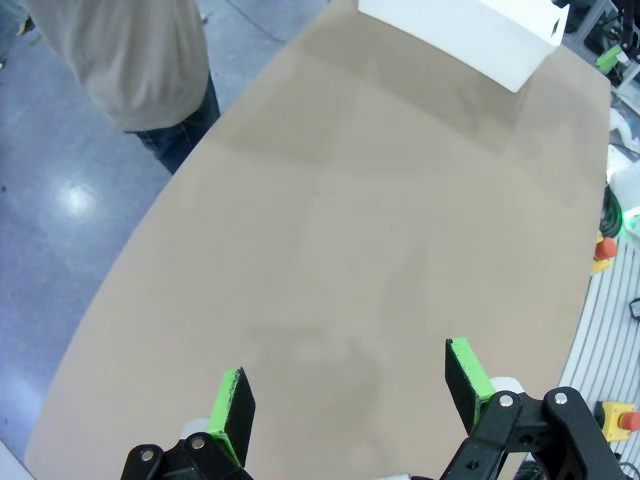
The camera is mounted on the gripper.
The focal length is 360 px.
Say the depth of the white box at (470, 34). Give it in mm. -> From the lens, the white box at (470, 34) is about 481mm away.
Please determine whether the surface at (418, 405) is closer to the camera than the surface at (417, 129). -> Yes
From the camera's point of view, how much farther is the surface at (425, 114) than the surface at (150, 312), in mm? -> The depth of the surface at (425, 114) exceeds that of the surface at (150, 312) by 101mm.
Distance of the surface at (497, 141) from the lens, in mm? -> The camera sees the surface at (497, 141) at a depth of 505mm.
